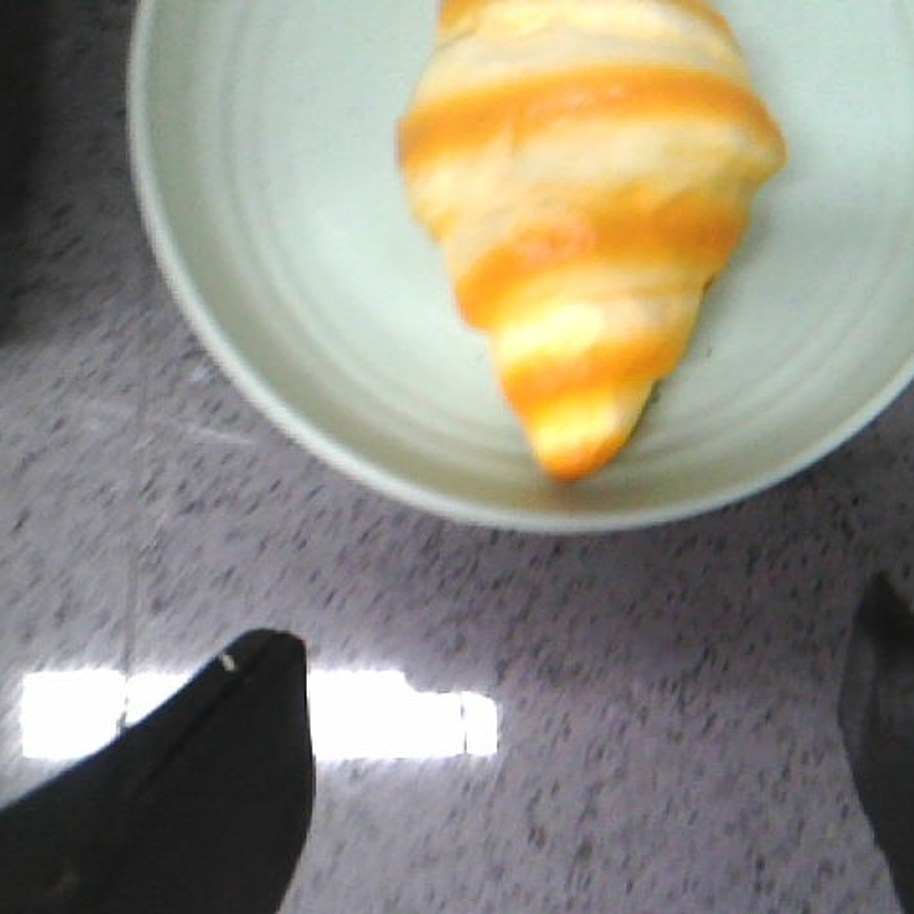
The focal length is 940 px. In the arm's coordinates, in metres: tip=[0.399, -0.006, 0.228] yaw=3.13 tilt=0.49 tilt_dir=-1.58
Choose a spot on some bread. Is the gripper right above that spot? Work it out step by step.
Bread: pixel (591, 143)
Going straight down, the gripper lands at: (577, 625)
Gap right in the image ≈ 0.006 m
Gap up in the image ≈ 0.097 m
Image right, in the arm's axes = (cos(yaw), sin(yaw)) = (cos(3.13), sin(3.13)) = (-1.000, 0.012)
Image up, in the arm's axes = (-sin(yaw), cos(yaw)) = (-0.012, -1.000)
Move = gap right × image right + gap up × image up = 0.006 × (-1.000, 0.012) + 0.097 × (-0.012, -1.000) = (-0.007, -0.097) m
Target = tip + move = (0.399, -0.006) + (-0.007, -0.097) = (0.392, -0.103) m
Length of the move = √((-0.007)² + (-0.097)²) = 0.097 m
Lined up (within 0.02 m)? 0.097 ≥ 0.02, so no
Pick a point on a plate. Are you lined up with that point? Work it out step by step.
Plate: pixel (299, 265)
Going straight down, the gripper lands at: (577, 625)
Gap right in the image ≈ -0.064 m
Gap up in the image ≈ 0.087 m
Image right, in the arm's axes = (cos(yaw), sin(yaw)) = (cos(3.13), sin(3.13)) = (-1.000, 0.012)
Image up, in the arm's axes = (-sin(yaw), cos(yaw)) = (-0.012, -1.000)
Move = gap right × image right + gap up × image up = -0.064 × (-1.000, 0.012) + 0.087 × (-0.012, -1.000) = (0.063, -0.088) m
Target = tip + move = (0.399, -0.006) + (0.063, -0.088) = (0.462, -0.094) m
Length of the move = √(0.063² + (-0.088)²) = 0.108 m
Lined up (within 0.02 m)? 0.108 ≥ 0.02, so no
